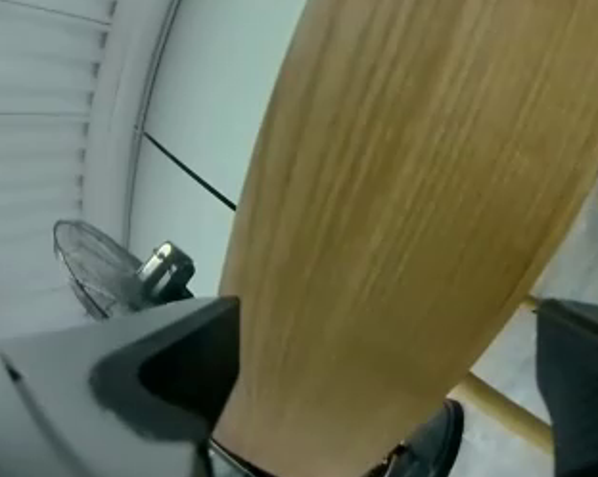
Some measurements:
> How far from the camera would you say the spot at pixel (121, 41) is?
Depth: 1.75 m.
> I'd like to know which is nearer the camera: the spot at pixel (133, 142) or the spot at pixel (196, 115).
The spot at pixel (196, 115) is closer.
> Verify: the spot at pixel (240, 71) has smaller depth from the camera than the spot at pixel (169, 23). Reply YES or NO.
YES
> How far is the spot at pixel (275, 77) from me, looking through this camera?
Looks like 1.37 m.
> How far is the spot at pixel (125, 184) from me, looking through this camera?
Somewhere near 2.46 m.
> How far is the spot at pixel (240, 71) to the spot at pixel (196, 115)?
That's roughly 0.46 m.
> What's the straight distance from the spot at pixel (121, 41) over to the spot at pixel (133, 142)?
Straight line: 0.79 m.
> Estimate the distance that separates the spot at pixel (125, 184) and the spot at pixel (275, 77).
The distance is about 1.80 m.
